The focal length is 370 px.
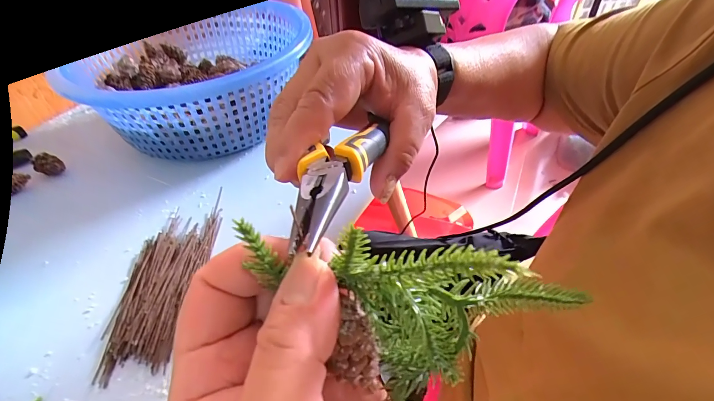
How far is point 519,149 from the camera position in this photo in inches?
55.11

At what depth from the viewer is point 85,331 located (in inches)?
10.63

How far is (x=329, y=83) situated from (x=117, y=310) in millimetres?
243

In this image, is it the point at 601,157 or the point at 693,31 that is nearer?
the point at 693,31

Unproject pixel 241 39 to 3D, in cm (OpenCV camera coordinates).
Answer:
(-16.7, -23.3, 52.8)

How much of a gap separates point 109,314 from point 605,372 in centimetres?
33.6

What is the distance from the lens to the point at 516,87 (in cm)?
32.1

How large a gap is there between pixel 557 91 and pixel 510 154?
111.4cm

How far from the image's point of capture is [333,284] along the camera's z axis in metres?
0.109

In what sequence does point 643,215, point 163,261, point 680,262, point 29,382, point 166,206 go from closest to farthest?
1. point 680,262
2. point 643,215
3. point 29,382
4. point 163,261
5. point 166,206

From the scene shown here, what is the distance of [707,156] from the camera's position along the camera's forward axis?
185 millimetres

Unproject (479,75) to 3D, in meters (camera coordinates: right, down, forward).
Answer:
(0.096, -0.098, 0.286)

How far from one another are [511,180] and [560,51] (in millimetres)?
1160

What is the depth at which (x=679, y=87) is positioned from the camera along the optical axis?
0.687ft

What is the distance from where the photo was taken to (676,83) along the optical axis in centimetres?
21.1

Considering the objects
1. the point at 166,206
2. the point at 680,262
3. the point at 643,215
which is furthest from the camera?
the point at 166,206

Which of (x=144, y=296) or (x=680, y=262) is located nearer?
(x=680, y=262)

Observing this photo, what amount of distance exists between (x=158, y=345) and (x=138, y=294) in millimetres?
49

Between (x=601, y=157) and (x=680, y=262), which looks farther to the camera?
(x=601, y=157)

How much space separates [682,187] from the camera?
0.196 m

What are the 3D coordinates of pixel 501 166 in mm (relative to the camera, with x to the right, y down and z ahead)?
(543, -128, 1368)

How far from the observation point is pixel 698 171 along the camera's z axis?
18.7 centimetres

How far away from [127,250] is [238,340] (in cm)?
26.5
